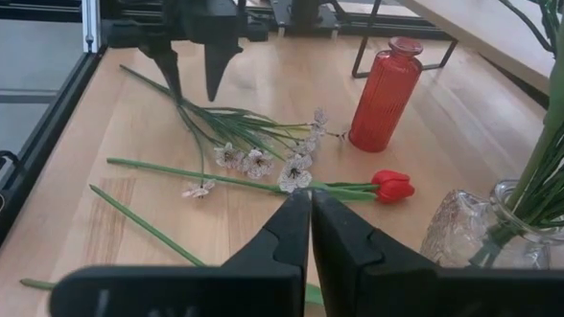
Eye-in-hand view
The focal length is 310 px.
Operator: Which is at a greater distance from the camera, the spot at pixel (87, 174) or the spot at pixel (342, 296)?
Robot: the spot at pixel (87, 174)
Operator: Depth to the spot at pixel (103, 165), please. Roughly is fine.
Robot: 13 inches
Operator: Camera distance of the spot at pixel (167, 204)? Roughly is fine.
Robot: 12 inches
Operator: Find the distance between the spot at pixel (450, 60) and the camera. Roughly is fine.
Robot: 24 inches
